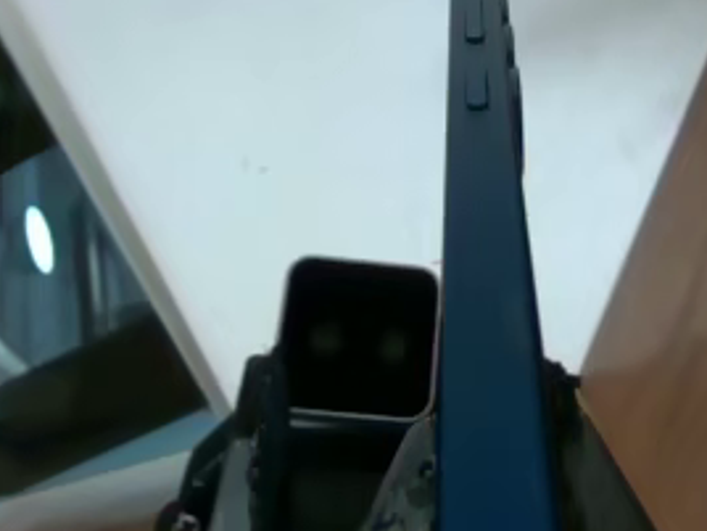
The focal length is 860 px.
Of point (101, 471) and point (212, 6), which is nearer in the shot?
point (212, 6)

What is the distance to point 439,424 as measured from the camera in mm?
81

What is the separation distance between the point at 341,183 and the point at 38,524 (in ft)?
1.658

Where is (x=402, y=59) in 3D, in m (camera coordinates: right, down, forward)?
(0.025, -0.104, 0.425)

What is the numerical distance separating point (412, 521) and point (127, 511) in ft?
2.732

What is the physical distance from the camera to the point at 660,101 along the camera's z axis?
0.508 m

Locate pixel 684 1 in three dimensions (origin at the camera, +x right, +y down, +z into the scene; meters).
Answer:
(0.179, -0.142, 0.432)

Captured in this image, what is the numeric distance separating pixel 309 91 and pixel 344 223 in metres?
0.130

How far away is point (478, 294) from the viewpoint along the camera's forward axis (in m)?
0.093

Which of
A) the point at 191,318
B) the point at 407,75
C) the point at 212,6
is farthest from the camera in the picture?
the point at 191,318

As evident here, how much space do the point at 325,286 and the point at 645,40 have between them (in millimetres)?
308

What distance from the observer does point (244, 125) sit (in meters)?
0.442

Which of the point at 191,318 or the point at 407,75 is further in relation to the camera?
the point at 191,318

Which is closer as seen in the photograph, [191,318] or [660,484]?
[191,318]

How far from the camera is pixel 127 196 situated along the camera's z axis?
18.70 inches

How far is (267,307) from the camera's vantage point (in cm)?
61.8

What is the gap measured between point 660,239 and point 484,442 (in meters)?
0.581

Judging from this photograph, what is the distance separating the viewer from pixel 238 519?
0.143m

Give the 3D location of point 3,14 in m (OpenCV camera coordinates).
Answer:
(-0.139, -0.101, 0.358)

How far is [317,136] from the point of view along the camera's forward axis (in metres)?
0.464

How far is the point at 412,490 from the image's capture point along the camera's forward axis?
7.9 centimetres

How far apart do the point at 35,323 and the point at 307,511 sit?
1.815m

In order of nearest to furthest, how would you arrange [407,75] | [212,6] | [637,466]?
1. [212,6]
2. [407,75]
3. [637,466]
